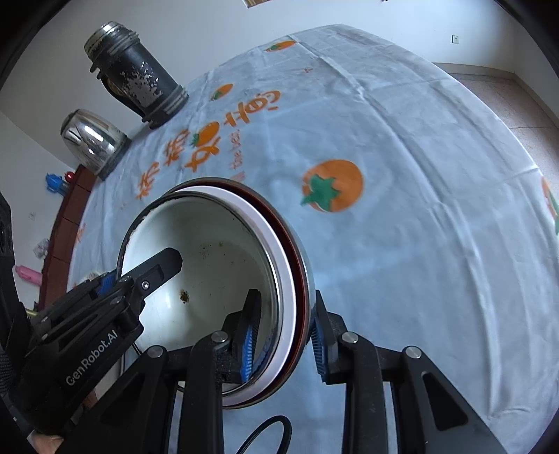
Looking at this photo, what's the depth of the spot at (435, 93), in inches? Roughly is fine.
7 inches.
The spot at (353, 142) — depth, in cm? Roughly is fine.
18 centimeters.
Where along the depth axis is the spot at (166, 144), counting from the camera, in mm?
338 millimeters.
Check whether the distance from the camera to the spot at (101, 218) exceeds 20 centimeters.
Yes.
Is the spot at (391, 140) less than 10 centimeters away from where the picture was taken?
No.
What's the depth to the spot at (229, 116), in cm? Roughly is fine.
28 centimeters.
